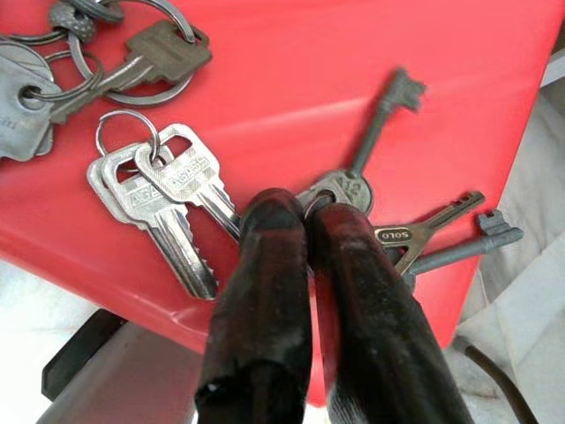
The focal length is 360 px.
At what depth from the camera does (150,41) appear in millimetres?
106

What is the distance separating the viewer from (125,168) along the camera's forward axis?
0.101m

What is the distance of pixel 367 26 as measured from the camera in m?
0.134

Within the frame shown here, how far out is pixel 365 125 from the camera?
125 millimetres

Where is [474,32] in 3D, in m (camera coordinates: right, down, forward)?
(0.079, -0.071, 0.145)

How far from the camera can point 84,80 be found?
0.330 feet

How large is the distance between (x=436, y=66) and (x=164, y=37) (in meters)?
0.099

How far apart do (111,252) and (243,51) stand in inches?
3.03

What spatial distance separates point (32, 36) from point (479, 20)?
0.526ft

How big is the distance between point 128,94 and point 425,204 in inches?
4.09

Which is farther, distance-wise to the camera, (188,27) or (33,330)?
(33,330)

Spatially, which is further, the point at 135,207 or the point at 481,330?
the point at 481,330

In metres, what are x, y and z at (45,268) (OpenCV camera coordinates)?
(-0.066, 0.017, 0.101)

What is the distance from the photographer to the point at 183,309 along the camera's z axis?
10.5 centimetres

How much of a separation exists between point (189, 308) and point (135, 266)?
0.020 metres

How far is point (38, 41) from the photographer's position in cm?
10.1

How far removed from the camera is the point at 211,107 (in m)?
0.114

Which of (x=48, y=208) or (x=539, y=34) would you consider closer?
(x=48, y=208)

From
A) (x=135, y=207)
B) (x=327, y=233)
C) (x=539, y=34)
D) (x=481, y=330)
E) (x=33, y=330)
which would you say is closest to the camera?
(x=327, y=233)

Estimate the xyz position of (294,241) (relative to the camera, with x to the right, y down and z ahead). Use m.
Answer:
(0.003, 0.007, 0.070)

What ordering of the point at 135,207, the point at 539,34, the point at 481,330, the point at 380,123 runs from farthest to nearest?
the point at 481,330 > the point at 539,34 > the point at 380,123 > the point at 135,207

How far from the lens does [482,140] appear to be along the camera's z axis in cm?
13.5
